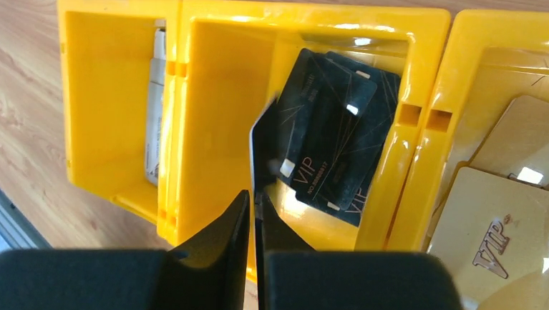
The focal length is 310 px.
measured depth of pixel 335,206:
19.6 centimetres
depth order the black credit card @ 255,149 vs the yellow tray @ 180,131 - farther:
The black credit card
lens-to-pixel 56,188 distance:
43.0 centimetres
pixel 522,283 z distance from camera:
15.6 centimetres
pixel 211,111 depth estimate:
17.4 centimetres
